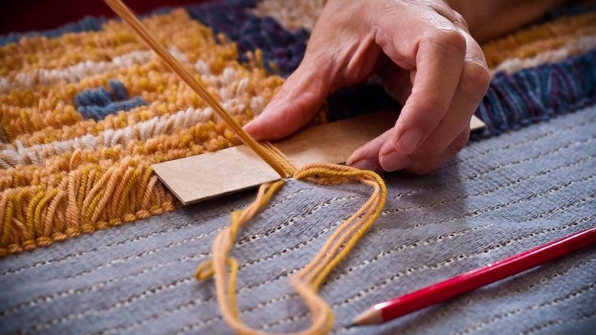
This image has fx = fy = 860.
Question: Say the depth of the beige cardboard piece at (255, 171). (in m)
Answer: Its depth is about 0.491 metres.

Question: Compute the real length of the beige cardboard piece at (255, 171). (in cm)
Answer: It's about 18.5 centimetres long.

